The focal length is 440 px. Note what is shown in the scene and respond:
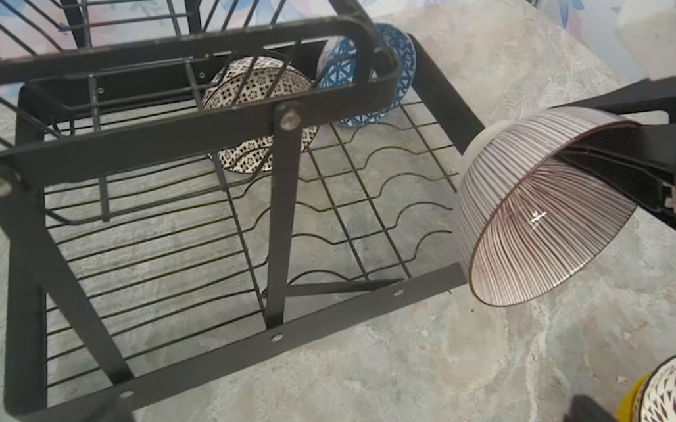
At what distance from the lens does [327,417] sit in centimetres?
34.7

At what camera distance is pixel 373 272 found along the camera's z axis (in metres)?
0.412

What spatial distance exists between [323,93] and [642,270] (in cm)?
43.9

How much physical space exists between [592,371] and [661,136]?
271 millimetres

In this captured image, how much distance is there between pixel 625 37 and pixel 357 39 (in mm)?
91

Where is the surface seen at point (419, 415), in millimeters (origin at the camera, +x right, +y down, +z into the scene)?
(64, 145, 355)

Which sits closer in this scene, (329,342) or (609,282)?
(329,342)

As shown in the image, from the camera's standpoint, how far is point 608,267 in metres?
0.452

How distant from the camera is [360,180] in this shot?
1.480 feet

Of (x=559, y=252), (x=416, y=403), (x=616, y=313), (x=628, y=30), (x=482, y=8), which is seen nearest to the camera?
(x=628, y=30)

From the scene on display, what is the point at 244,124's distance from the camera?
0.547ft

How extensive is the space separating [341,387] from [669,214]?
0.250 metres

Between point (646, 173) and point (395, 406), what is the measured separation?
244 mm

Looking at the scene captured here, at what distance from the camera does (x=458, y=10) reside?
690 mm

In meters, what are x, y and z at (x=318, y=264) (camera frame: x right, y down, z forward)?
(-0.017, 0.043, 0.408)

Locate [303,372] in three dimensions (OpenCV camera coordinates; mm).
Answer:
(-26, 116, 362)

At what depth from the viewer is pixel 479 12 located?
27.49 inches

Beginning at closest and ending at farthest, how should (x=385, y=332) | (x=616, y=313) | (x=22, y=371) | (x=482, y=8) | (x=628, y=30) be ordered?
(x=628, y=30), (x=22, y=371), (x=385, y=332), (x=616, y=313), (x=482, y=8)

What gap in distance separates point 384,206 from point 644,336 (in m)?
0.265

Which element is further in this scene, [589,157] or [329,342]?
[329,342]

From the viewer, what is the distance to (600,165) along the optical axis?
0.230m

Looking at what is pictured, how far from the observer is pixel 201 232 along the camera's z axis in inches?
16.24

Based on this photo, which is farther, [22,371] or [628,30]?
[22,371]
